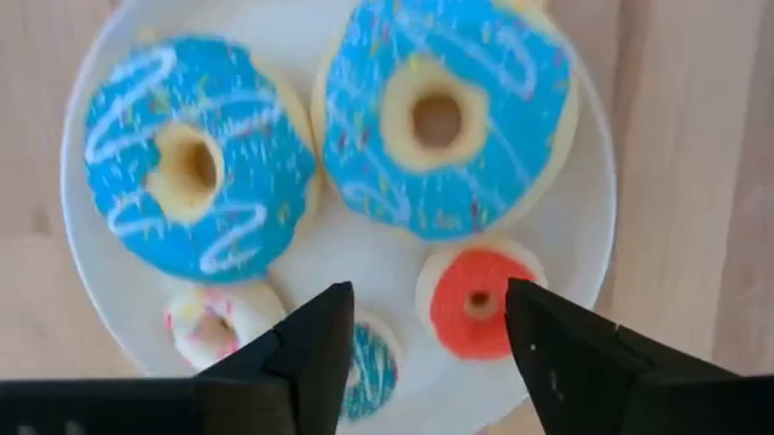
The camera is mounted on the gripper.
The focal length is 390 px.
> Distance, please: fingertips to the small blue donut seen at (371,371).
6.3 cm
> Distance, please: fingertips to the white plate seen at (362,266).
5.3 cm
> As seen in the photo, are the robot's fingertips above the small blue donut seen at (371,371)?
yes
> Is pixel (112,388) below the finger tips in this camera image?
yes
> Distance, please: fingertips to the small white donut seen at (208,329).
9.0 cm
